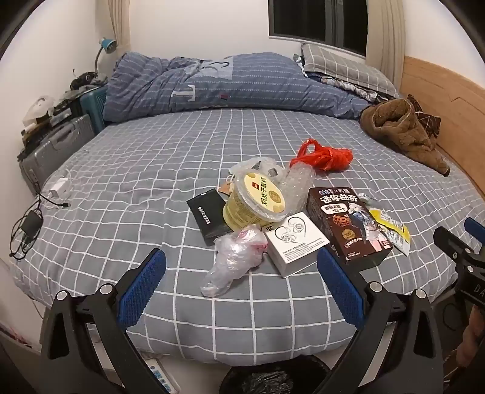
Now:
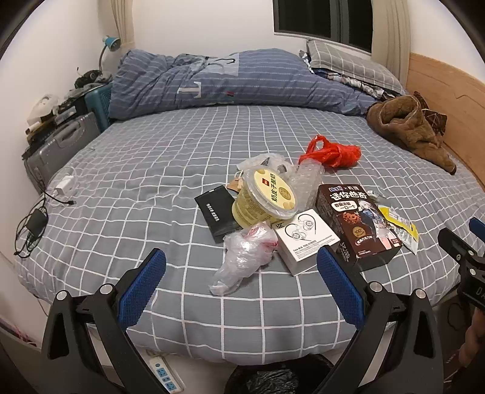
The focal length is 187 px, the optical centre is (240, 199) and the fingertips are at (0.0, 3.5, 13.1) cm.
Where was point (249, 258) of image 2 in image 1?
[239, 260]
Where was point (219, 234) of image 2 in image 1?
[210, 237]
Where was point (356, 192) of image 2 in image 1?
[346, 195]
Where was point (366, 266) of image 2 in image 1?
[358, 267]
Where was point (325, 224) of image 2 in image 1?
[315, 227]
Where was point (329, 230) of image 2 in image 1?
[319, 233]
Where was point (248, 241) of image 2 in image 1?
[238, 243]
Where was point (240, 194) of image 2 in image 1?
[230, 197]
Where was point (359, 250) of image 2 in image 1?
[349, 252]
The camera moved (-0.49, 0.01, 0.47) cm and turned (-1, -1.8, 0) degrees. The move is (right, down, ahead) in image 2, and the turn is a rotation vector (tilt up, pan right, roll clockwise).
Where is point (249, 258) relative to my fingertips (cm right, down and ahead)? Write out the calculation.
Same point in image 1: (239, 260)
Lens distortion: small
With the camera's turn undone = (239, 260) rotated by (1, 1.8, 0) degrees = (245, 256)
Parallax in x = 245 - 249 = -4 px, too small to triangulate
Estimated depth ~ 20.4 cm
Right of the camera ~ 1.0 cm
Down from the camera ~ 6.7 cm
Offset = (right, down, depth) - fingertips = (1.0, 6.7, 20.4) - (0.0, 3.5, 13.1) = (1.0, 3.2, 7.3) cm
Would the fingertips close on that exact spot? no
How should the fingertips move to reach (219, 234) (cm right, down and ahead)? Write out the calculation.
Same point in image 1: (210, 237)
Lens distortion: small
With the camera's turn undone = (210, 237) rotated by (1, 1.8, 0) degrees = (216, 233)
Parallax in x = 216 - 219 = -3 px, too small to triangulate
Estimated depth ~ 26.1 cm
Right of the camera = (x - centre x) * depth / focal length = (219 - 240) * 26.1 / 187 = -2.9 cm
Down from the camera = (y - centre y) * depth / focal length = (234 - 199) * 26.1 / 187 = 4.9 cm
Offset = (right, down, depth) - fingertips = (-2.9, 4.9, 26.1) - (0.0, 3.5, 13.1) = (-2.9, 1.4, 13.0) cm
Would the fingertips close on that exact spot? no
